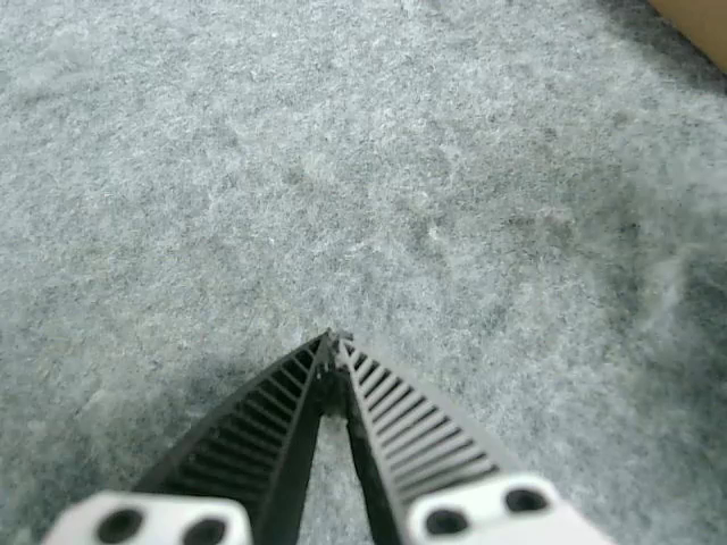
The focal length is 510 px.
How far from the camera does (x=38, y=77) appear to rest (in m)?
0.26

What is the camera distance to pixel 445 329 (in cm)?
17.6

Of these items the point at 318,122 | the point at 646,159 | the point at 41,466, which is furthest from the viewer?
the point at 318,122

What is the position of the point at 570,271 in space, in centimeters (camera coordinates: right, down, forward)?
(7.3, 0.0, 18.1)

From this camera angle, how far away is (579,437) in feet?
0.51

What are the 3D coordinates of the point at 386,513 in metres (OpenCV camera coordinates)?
(0.004, 0.038, 0.082)

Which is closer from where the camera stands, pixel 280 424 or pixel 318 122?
pixel 280 424

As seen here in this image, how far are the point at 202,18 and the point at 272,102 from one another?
75 millimetres

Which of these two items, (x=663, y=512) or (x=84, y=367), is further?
(x=84, y=367)

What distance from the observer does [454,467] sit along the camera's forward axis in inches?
3.35

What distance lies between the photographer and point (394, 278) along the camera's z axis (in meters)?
0.19

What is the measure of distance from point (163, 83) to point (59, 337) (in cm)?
12.9

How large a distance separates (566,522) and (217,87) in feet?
0.75

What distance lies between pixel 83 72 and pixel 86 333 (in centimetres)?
14.4

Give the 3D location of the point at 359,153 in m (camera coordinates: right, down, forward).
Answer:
(-0.002, -0.050, 0.214)

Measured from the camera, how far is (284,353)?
178 millimetres

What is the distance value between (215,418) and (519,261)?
12.5 cm

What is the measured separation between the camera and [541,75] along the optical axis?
0.22m

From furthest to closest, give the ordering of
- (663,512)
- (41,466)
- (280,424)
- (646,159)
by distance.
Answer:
1. (646,159)
2. (41,466)
3. (663,512)
4. (280,424)

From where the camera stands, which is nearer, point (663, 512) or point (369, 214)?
point (663, 512)

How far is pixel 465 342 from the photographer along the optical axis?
173 mm

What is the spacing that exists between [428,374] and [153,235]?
122 mm

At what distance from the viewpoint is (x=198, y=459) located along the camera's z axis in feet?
0.29
